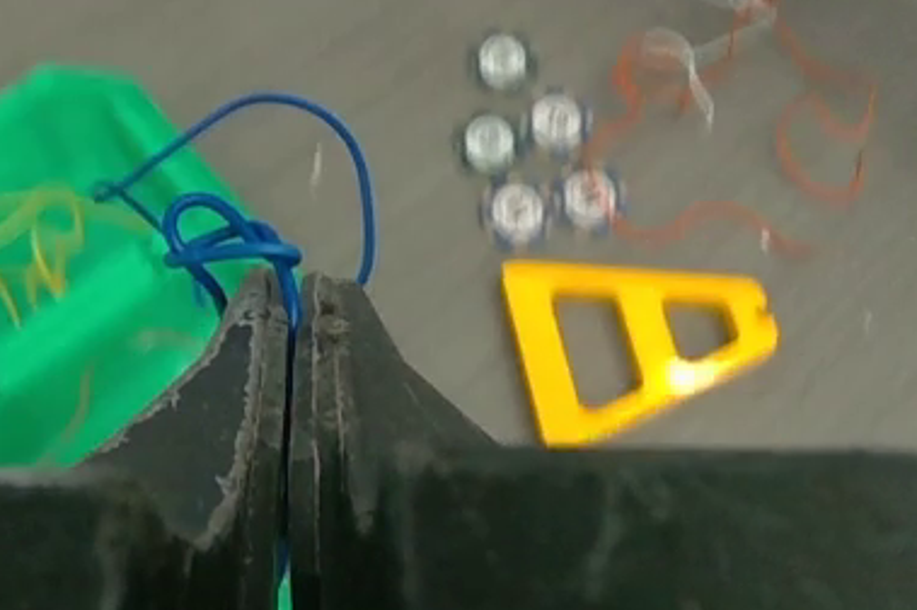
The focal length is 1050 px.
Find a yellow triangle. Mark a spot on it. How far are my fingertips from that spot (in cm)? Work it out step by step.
Where the fingertips would meet: at (303, 294), depth ≈ 14.9 cm
Yellow triangle: at (644, 294), depth ≈ 52.3 cm
Ahead = object depth - fingertip depth = 52.3 - 14.9 = 37.4 cm
Right of the fingertips ≈ 16.2 cm
Down from the fingertips ≈ 4.6 cm
Distance = sqrt(ahead^2 + right^2 + down^2) = sqrt(37.4^2 + 16.2^2 + 4.6^2) = 41.0 cm
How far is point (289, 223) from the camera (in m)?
0.57
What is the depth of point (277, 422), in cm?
9.1
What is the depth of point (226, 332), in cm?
11.5
